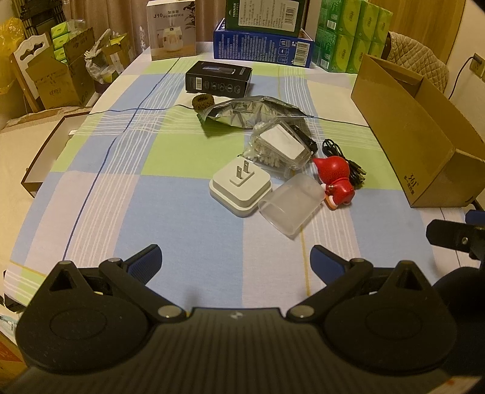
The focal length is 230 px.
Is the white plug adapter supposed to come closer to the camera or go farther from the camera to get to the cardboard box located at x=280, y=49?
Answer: Farther.
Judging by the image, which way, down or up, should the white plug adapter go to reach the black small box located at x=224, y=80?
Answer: Up.
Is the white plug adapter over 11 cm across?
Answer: No.
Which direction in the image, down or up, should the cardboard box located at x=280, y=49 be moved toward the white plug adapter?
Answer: Down.
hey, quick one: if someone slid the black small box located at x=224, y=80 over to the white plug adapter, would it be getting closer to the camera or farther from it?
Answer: Closer.
